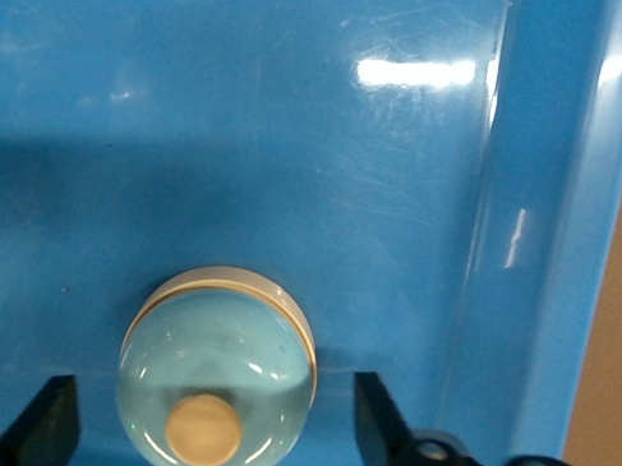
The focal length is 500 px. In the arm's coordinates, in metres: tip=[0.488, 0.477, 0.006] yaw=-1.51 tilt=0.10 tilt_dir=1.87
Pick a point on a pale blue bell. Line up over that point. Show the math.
Pale blue bell: pixel (216, 375)
Spot straight below the gripper: (215, 384)
Gap right in the image ≈ 0.005 m
Gap up in the image ≈ 0.019 m
Image right, in the arm's axes = (cos(yaw), sin(yaw)) = (cos(-1.51), sin(-1.51)) = (0.061, -0.998)
Image up, in the arm's axes = (-sin(yaw), cos(yaw)) = (0.998, 0.061)
Move = gap right · image right + gap up · image up = 0.005 · (0.061, -0.998) + 0.019 · (0.998, 0.061) = (0.019, -0.004) m
Goal = tip + move = (0.488, 0.477) + (0.019, -0.004) = (0.507, 0.473) m
Length of the move = √(0.019² + (-0.004)²) = 0.019 m
Already lined up (within 0.02 m)? 0.019 < 0.02, so yes
